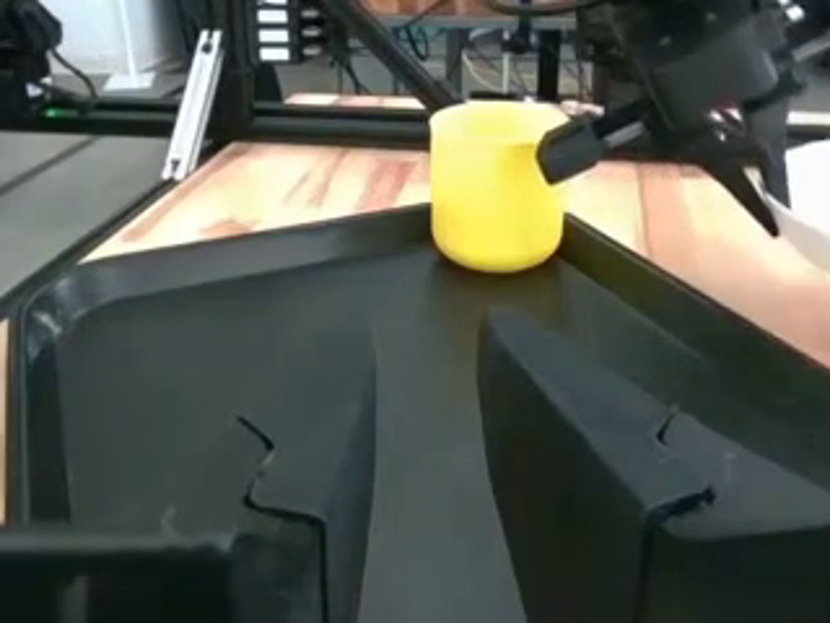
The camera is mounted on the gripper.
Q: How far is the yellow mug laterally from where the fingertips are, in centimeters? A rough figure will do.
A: right 7
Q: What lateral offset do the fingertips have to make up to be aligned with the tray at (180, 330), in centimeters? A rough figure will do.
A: left 12
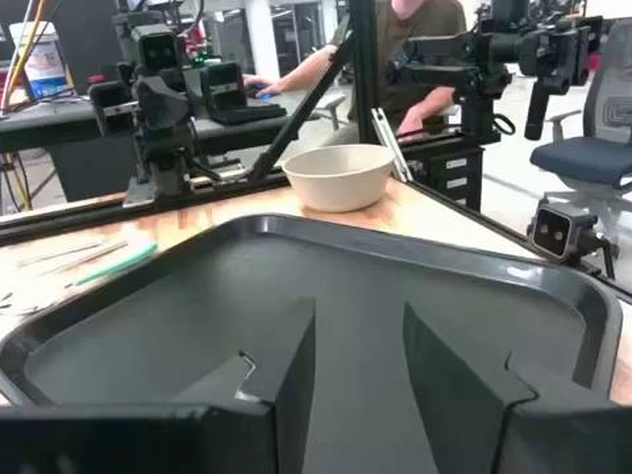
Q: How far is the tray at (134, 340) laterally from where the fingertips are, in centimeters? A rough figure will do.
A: left 18
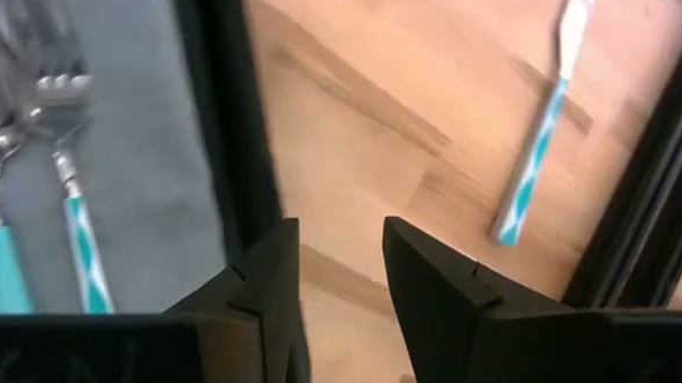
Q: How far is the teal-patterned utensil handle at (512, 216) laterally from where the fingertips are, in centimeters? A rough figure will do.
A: right 12
